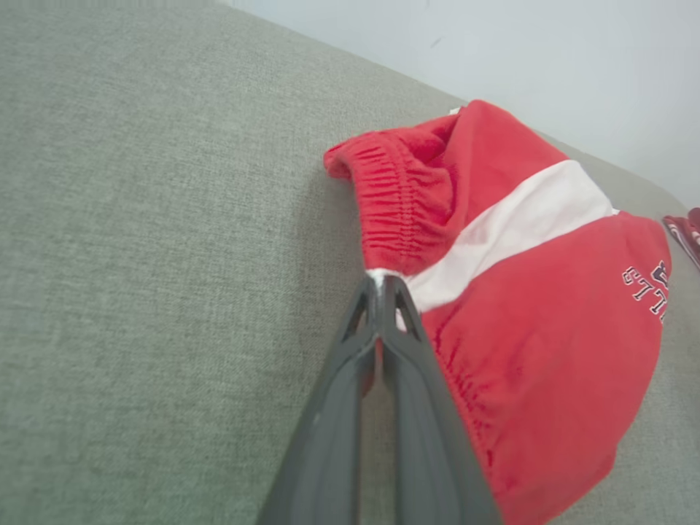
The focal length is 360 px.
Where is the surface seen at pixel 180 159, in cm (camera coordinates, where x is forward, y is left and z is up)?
(17.1, 7.9, 4.8)

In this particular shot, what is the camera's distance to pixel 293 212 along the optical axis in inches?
6.95

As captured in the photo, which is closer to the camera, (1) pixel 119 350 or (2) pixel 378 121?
(1) pixel 119 350

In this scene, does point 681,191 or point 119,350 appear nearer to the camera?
point 119,350

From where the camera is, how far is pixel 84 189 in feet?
0.479

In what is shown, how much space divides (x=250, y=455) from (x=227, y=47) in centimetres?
25.4

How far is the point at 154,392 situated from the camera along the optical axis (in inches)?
4.63

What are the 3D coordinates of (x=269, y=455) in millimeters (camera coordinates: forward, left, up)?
(120, 28, -67)

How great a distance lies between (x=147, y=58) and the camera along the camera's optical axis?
0.680 feet

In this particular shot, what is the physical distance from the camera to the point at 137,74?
0.639 ft

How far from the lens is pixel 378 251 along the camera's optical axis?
114 millimetres

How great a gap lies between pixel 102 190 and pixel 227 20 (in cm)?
20.8

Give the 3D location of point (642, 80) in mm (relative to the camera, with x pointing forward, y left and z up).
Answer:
(536, -477, 300)

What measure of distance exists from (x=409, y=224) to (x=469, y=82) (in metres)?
0.525

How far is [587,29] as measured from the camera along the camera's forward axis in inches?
19.00

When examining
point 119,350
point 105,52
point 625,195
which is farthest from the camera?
point 625,195

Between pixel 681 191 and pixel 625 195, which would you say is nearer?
pixel 625 195

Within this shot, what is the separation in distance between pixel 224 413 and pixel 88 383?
0.043 metres

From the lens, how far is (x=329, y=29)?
48.0cm

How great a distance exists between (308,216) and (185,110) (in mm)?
87

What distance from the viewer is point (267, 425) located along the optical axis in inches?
4.88

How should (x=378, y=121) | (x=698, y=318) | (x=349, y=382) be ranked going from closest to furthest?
(x=349, y=382), (x=378, y=121), (x=698, y=318)

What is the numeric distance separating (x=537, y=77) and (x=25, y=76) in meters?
0.610
